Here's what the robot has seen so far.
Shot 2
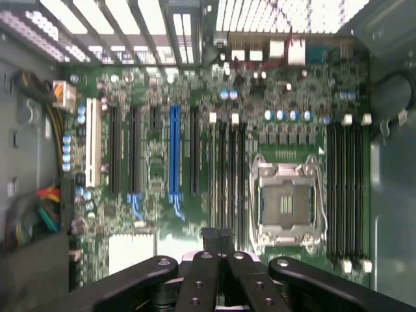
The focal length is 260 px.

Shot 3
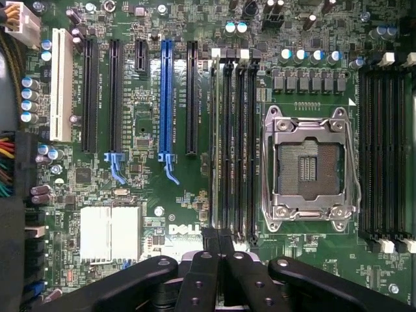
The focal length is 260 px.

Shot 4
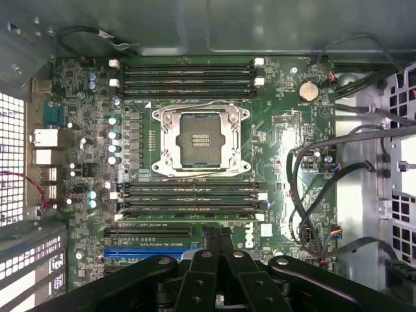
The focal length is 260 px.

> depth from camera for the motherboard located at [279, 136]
27.2 centimeters
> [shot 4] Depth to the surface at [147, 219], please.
27.1 centimeters
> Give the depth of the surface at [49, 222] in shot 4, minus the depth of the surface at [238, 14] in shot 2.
5.6 centimeters
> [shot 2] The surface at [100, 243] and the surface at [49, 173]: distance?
8.7 centimeters
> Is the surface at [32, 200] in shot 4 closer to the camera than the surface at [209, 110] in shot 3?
no
